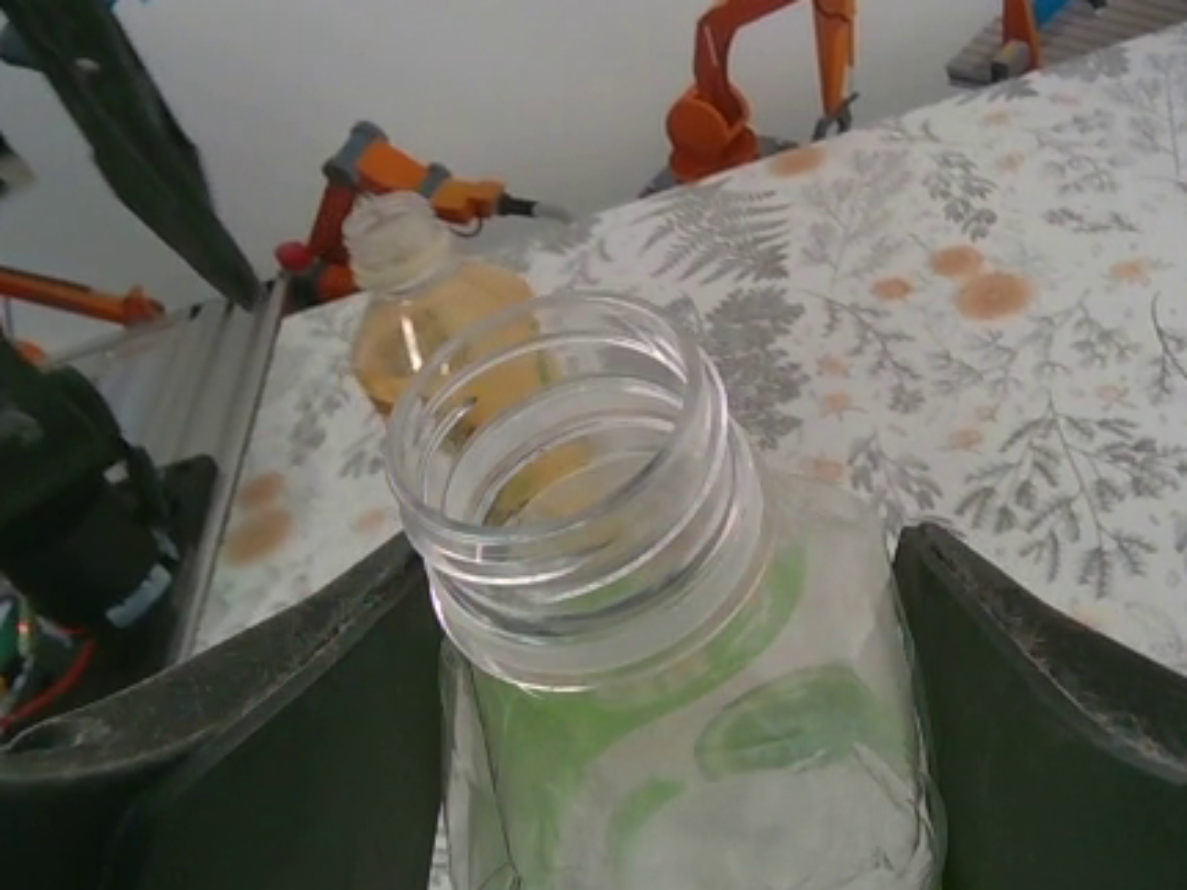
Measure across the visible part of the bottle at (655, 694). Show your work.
Physical size ~ 5.4 cm
Endpoints: (448, 727), (910, 655)
Apparent size = sqrt((910 - 448)**2 + (727 - 655)**2) = 468 px
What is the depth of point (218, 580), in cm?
55.3
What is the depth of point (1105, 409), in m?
0.477
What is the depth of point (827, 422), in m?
0.519
